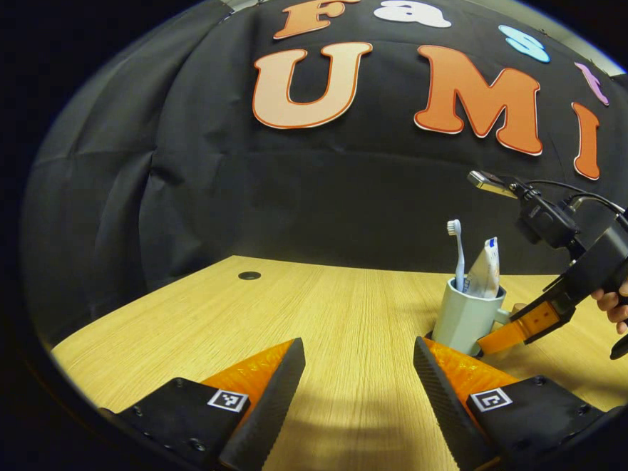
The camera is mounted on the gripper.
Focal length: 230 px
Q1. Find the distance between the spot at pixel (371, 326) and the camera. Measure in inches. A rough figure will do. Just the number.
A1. 13

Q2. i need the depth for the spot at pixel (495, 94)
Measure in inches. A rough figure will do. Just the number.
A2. 13

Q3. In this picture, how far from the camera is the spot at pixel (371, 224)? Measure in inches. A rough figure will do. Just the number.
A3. 21

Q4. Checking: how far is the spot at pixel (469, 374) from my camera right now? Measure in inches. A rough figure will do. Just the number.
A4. 3

